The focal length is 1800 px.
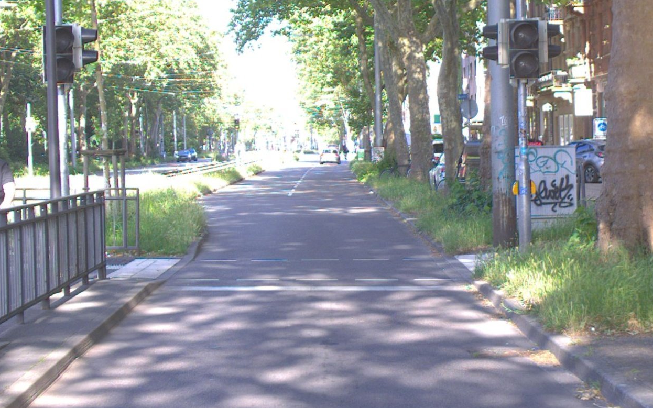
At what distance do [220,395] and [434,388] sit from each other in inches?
57.5

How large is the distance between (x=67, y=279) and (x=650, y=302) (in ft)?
18.3

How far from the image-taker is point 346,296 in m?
19.5

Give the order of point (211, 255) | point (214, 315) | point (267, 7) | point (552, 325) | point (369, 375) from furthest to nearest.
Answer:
point (267, 7) > point (211, 255) > point (214, 315) > point (552, 325) > point (369, 375)

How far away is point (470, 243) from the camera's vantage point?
83.3 ft

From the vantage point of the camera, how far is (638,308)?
45.1ft

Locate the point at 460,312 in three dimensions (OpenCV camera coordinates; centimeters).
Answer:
(131, 105, 1748)

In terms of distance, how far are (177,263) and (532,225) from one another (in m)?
5.65

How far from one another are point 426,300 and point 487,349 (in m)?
4.51

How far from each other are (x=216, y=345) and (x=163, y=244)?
11.4 metres

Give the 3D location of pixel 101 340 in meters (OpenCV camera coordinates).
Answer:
(-1.77, 1.06, 14.12)

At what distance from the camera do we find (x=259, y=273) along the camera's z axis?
75.5ft

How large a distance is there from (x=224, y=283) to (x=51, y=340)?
705 cm

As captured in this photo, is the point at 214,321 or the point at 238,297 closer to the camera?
the point at 214,321

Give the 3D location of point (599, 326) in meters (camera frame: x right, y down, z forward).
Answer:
(2.09, 0.93, 13.78)

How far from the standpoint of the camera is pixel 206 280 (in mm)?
21794

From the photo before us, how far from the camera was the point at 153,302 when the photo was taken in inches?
703

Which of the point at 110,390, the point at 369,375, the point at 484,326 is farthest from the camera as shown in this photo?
the point at 484,326

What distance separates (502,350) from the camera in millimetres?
14360

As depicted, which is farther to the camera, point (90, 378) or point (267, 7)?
point (267, 7)

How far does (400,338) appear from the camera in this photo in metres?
15.2

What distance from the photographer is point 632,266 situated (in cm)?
1727

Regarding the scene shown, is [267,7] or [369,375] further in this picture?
[267,7]
